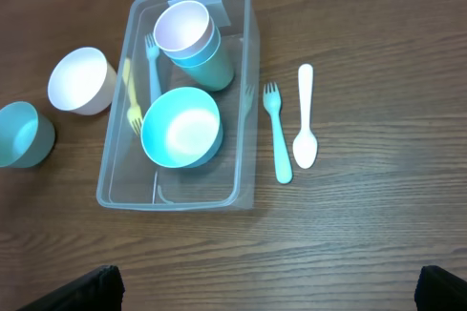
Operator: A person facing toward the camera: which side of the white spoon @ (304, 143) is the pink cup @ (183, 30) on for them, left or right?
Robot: right
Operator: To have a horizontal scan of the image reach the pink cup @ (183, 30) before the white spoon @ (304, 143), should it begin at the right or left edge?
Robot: left
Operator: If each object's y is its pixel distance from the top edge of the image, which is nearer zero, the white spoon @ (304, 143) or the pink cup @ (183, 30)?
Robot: the pink cup
